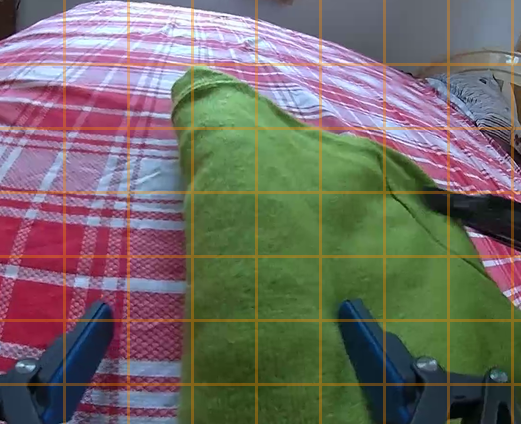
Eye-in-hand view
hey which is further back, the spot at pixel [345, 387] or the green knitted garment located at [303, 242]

The green knitted garment located at [303, 242]

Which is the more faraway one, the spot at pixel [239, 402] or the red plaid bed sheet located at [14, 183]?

The red plaid bed sheet located at [14, 183]

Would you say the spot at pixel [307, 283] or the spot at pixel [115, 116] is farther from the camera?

The spot at pixel [115, 116]

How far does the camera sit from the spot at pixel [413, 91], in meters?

0.887 m

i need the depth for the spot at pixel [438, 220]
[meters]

0.188 m

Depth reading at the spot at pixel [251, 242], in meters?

0.103 m

